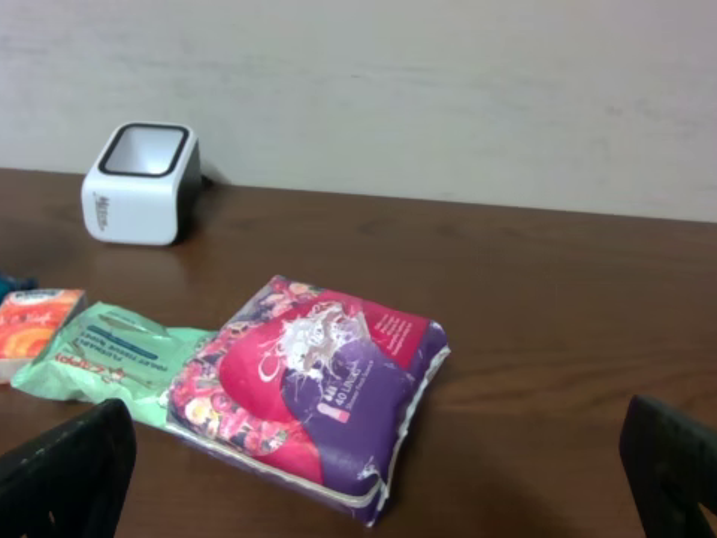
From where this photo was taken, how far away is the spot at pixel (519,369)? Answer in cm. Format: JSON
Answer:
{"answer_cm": 35.1}
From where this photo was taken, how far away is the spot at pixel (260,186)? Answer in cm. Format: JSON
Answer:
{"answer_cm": 61.2}
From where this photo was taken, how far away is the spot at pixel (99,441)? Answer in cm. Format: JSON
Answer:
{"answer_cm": 8.2}
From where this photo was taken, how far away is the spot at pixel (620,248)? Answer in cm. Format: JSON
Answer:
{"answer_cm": 52.3}
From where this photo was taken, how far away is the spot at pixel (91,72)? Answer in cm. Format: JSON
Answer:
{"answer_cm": 54.8}
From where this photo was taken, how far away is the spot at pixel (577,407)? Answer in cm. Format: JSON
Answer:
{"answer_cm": 32.2}
